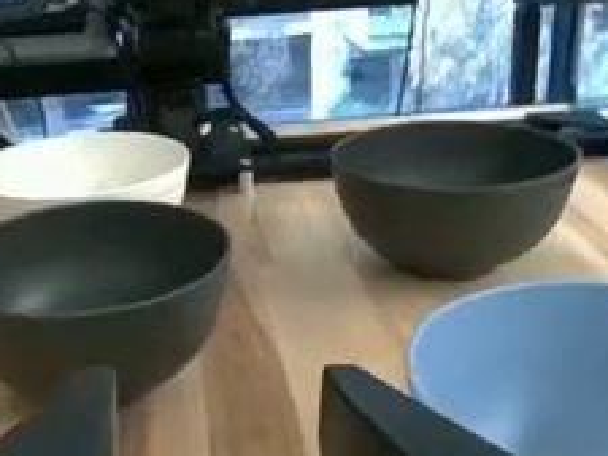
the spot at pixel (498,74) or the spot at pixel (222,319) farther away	The spot at pixel (498,74)
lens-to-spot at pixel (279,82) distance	3.3 metres
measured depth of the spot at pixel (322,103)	3.4 metres
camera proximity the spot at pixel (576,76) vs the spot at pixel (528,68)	The spot at pixel (528,68)
